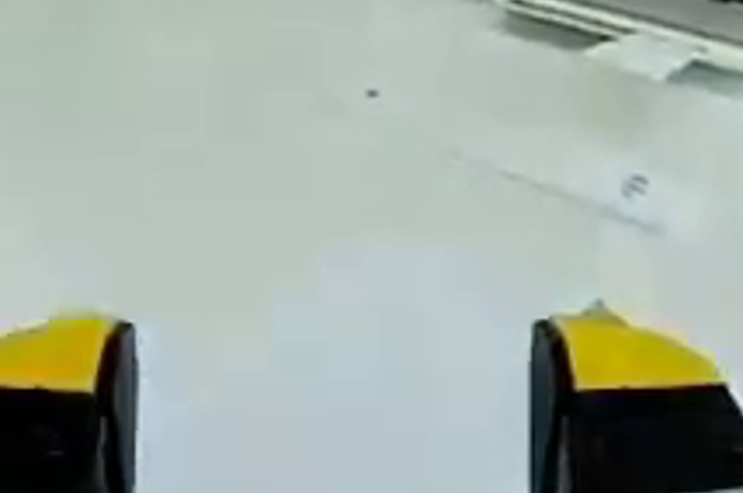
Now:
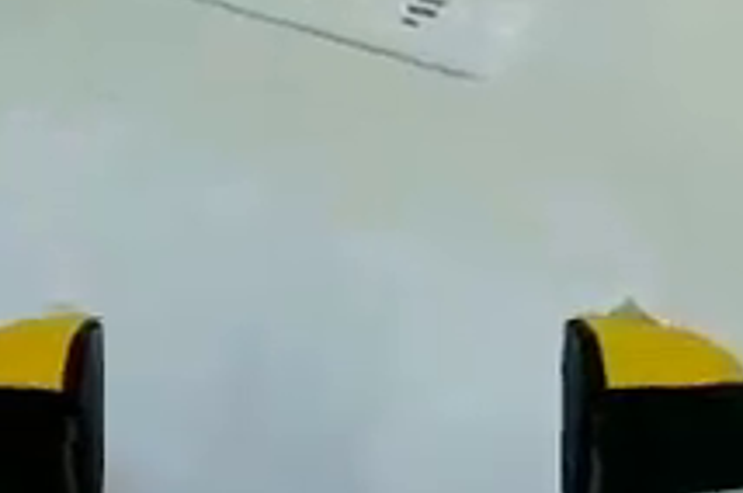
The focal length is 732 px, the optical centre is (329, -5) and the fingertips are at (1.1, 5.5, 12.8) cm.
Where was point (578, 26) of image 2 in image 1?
[731, 205]
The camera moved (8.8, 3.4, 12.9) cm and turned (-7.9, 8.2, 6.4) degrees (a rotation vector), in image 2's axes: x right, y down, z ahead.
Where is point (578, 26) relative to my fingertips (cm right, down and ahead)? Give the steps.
Match in image 1: (731, 205)
Lens distortion: too large to triangulate
Depth ≈ 28.4 cm
Right of the camera ≈ 10.0 cm
Down from the camera ≈ 1.2 cm
Offset = (right, down, depth) − fingertips = (10.0, 1.2, 28.4) − (1.1, 5.5, 12.8) = (8.9, -4.3, 15.6) cm
Would closing now pinch that exact spot? no
